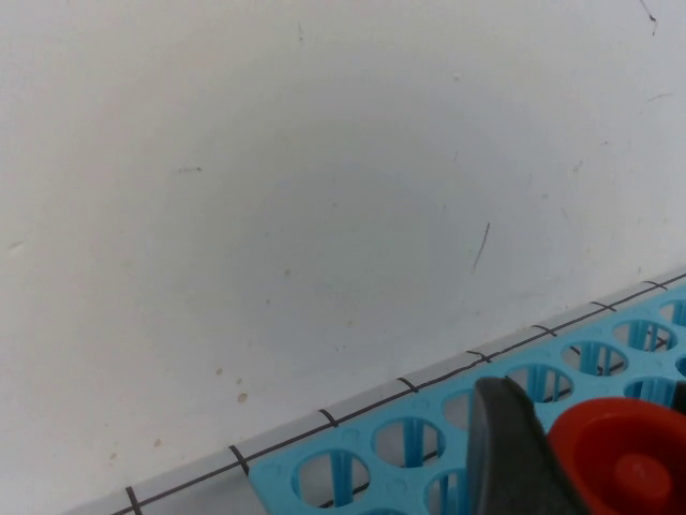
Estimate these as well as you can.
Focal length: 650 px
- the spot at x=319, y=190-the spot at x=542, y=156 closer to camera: the spot at x=319, y=190
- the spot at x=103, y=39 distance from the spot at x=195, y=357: 157 millimeters
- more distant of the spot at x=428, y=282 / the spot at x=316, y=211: the spot at x=428, y=282
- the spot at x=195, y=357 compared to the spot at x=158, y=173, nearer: the spot at x=158, y=173
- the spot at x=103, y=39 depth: 254 millimeters
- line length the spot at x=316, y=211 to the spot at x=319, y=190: 11 millimeters
